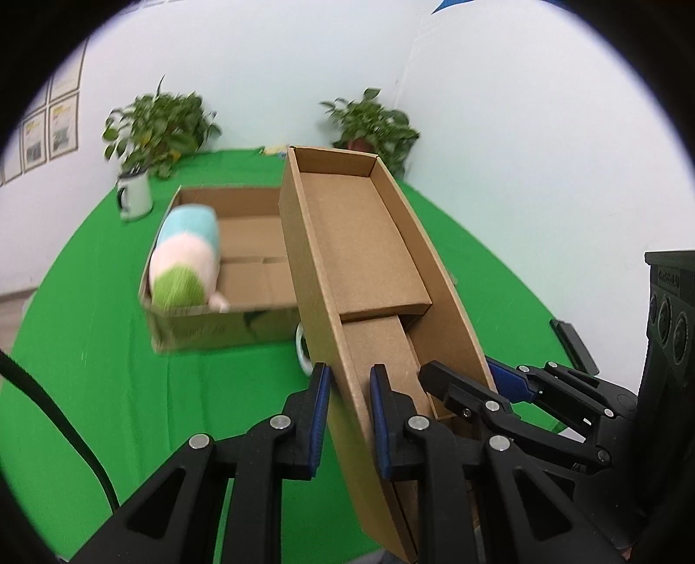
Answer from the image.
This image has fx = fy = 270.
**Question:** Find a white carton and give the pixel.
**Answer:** Not in frame

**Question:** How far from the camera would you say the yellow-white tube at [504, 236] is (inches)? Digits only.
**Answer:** Not in this picture

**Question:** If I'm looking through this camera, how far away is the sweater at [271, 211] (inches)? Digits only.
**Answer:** No sweater in view

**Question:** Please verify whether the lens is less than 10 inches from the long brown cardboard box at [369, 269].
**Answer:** Yes

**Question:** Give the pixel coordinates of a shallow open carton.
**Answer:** [243, 265]

